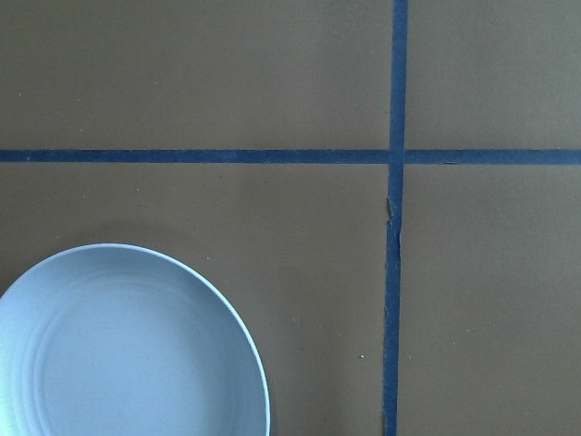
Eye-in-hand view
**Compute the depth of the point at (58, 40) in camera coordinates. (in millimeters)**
around 336 millimeters

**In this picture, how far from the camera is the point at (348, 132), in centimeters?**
around 30.3 centimeters

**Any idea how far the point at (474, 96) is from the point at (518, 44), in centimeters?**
around 4.4 centimeters

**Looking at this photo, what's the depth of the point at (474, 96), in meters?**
around 0.290 meters

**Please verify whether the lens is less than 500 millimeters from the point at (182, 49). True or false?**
true

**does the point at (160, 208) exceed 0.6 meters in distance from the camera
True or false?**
false

